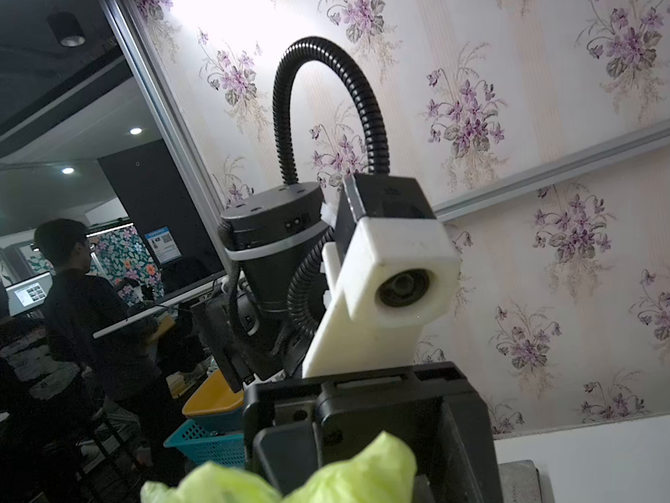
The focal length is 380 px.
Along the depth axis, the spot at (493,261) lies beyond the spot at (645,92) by 5.4 inches.
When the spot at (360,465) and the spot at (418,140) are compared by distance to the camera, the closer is the spot at (360,465).
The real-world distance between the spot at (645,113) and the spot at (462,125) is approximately 9.8 inches.
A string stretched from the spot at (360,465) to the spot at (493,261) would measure 23.5 inches.
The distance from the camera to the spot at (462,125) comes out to 22.7 inches.
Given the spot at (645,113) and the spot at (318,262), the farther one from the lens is the spot at (645,113).
